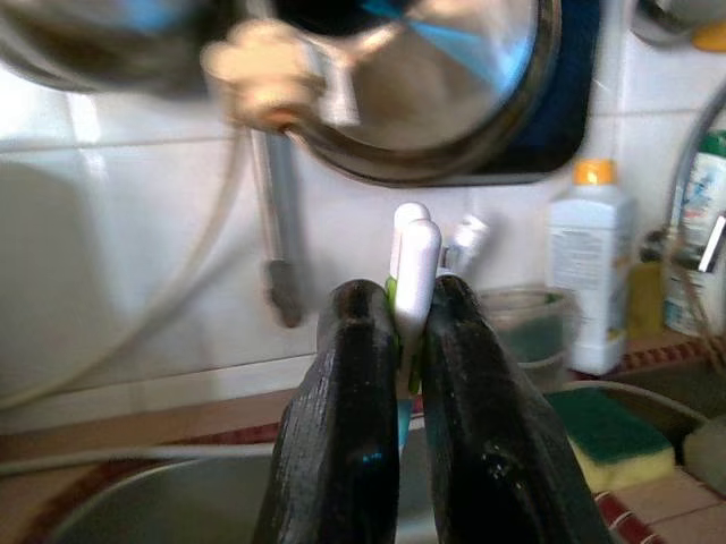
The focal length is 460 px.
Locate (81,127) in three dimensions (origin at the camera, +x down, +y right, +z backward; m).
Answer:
(-0.125, -0.255, -0.406)

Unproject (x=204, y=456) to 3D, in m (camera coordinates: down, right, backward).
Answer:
(0.169, -0.145, -0.406)

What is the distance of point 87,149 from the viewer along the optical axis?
410 mm

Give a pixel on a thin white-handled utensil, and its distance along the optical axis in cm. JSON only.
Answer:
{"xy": [414, 268], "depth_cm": 8.0}

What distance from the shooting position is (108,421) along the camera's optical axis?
458 millimetres

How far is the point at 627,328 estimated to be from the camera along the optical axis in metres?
0.567

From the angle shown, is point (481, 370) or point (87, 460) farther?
point (87, 460)

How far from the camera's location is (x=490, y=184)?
513 mm

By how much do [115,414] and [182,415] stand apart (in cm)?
6.9

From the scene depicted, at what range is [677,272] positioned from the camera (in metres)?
0.567

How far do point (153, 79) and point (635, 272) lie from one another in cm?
56.1

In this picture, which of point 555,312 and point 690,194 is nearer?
point 555,312

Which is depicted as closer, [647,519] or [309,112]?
[309,112]

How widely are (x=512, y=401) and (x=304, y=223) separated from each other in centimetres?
41.9

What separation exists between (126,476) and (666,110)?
27.90 inches

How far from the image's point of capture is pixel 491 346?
7.5cm

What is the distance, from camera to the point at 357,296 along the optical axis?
0.089m

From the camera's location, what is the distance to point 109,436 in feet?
1.425
